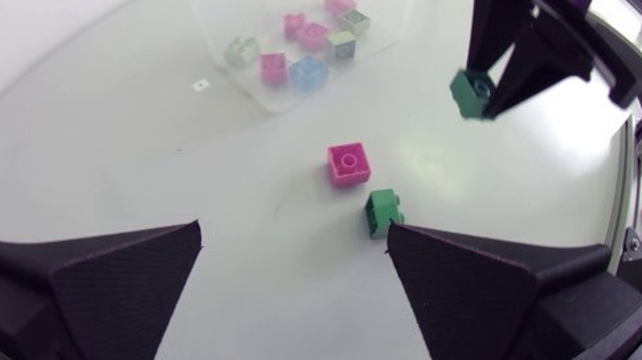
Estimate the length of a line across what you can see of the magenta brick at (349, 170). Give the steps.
Physical span ~ 3.7 cm
Endpoints: (345, 144), (352, 185)
Apparent span = sqrt((352 - 345)**2 + (185 - 144)**2) = 42 px
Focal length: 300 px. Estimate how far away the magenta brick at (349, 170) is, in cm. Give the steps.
Depth = focal length * physical span / apparent span = 300 * 3.7 / 42 = 26.4 cm
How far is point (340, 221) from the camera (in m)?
0.25
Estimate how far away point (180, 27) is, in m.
0.43
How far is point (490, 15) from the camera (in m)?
0.15
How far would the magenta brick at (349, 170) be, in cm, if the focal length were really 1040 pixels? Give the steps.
Depth = focal length * physical span / apparent span = 1040 * 3.7 / 42 = 91.6 cm
